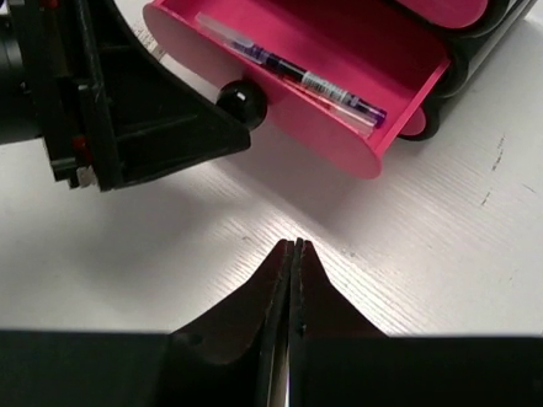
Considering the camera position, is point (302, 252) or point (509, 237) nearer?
point (302, 252)

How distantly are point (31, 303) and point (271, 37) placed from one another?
242mm

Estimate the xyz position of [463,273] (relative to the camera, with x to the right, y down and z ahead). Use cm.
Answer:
(13.9, 5.1, 33.7)

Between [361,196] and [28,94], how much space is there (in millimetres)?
232

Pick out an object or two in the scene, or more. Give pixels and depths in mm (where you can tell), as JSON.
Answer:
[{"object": "open drawer", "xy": [229, 32], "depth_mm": 323}, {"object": "pen", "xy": [292, 75]}]

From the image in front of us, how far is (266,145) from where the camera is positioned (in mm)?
381

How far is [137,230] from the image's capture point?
0.35 m

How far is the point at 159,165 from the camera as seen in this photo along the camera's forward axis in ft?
0.82

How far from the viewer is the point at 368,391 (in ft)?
0.10

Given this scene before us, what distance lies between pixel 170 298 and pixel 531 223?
0.891 feet

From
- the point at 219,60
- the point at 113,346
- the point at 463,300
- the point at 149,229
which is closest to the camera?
the point at 113,346

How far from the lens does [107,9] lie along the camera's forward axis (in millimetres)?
207

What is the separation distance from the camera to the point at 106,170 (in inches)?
8.88

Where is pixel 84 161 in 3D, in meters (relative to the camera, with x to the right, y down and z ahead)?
(-0.084, -0.019, 0.224)

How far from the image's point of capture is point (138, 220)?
0.36 m

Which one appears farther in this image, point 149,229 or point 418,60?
point 149,229

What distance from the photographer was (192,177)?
371 mm

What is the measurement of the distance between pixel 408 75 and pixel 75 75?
7.80 inches
